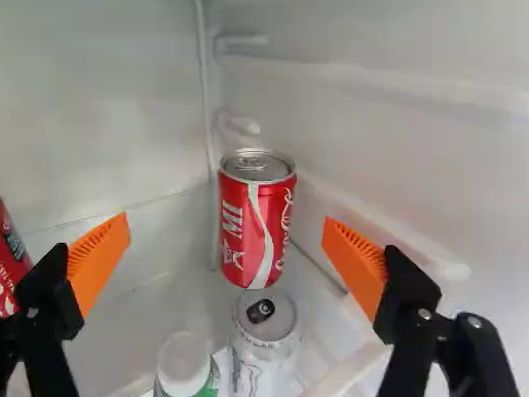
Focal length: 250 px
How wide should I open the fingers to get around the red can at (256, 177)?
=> 49 millimeters.
